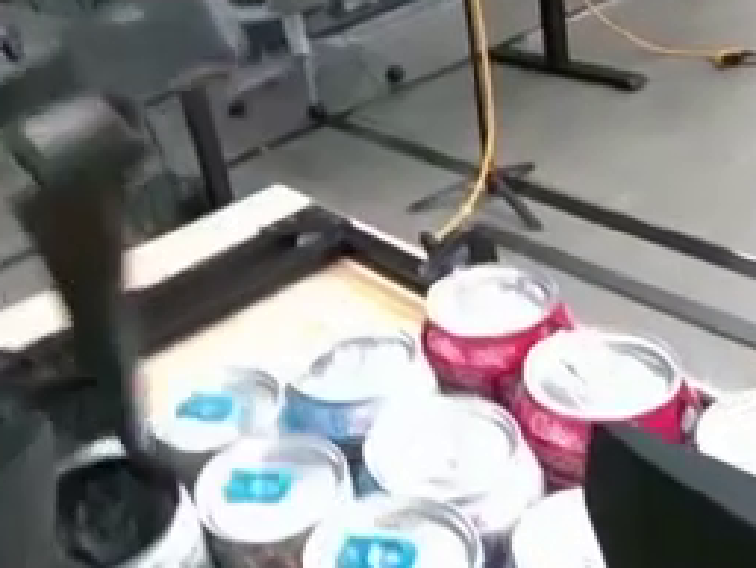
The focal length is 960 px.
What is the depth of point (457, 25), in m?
3.919
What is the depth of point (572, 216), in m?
2.508
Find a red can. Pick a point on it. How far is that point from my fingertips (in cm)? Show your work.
Where the fingertips would meet: at (349, 453), depth ~ 10.9 cm
Red can: at (495, 307), depth ~ 39.6 cm
Forward = object depth - fingertip depth = 39.6 - 10.9 = 28.7 cm
Right of the fingertips ~ 8.9 cm
Down from the fingertips ~ -1.2 cm
Straight-line distance = sqrt(forward**2 + right**2 + down**2) = sqrt(28.7**2 + 8.9**2 + (-1.2)**2) = 30.1 cm
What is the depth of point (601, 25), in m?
3.683
